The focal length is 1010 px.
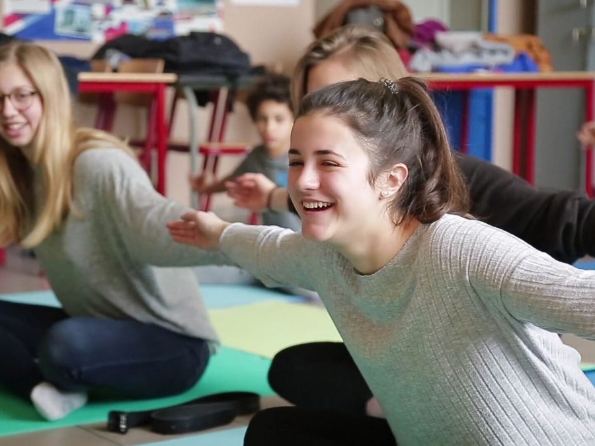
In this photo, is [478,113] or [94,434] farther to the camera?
[478,113]

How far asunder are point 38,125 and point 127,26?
3.69 meters

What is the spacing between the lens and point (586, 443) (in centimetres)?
139

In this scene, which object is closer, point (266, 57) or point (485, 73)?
point (485, 73)

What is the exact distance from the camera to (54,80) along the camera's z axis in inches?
95.6

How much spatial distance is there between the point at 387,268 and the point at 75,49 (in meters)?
4.69

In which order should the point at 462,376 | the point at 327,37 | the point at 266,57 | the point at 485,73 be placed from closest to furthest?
the point at 462,376 < the point at 327,37 < the point at 485,73 < the point at 266,57

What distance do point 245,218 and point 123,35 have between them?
1.28 metres

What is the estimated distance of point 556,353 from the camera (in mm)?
1390

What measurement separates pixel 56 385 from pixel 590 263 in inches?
110

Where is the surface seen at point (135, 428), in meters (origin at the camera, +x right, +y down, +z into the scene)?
(-0.36, 0.45, 2.20)

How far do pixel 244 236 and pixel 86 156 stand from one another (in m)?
0.68

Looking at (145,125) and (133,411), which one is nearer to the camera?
(133,411)

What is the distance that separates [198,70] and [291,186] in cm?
368

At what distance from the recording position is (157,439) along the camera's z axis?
214cm

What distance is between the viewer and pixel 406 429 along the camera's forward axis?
153 centimetres

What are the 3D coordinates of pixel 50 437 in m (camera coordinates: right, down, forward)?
(-0.53, 0.46, 2.16)

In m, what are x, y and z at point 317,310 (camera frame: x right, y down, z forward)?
(0.07, 0.31, 3.54)

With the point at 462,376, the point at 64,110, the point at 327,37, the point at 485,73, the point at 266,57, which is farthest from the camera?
the point at 266,57

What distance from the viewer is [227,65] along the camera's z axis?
16.5ft

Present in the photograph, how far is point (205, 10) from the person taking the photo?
243 inches

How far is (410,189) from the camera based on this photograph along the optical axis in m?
1.48

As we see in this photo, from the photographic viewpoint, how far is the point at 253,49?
6390 mm
